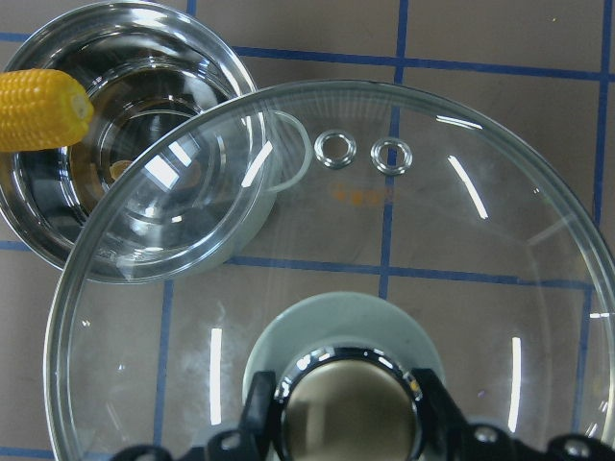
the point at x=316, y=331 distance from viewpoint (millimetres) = 153
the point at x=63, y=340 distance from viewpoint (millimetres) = 192
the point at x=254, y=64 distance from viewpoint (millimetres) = 506
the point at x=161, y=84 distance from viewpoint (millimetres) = 456
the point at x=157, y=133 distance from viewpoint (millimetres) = 476
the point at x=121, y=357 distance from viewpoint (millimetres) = 211
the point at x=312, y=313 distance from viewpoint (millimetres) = 155
